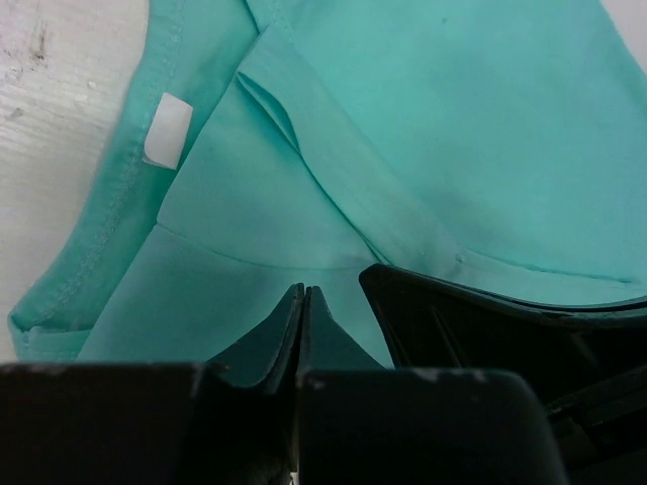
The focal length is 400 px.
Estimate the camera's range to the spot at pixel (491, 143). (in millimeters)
277 millimeters

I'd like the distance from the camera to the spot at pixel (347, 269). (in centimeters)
21.9 centimeters

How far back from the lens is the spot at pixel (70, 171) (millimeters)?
149 millimeters

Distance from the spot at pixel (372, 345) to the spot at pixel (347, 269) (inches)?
1.9 inches

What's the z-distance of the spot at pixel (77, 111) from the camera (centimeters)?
14.7 centimeters

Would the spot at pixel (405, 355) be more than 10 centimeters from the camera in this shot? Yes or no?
yes

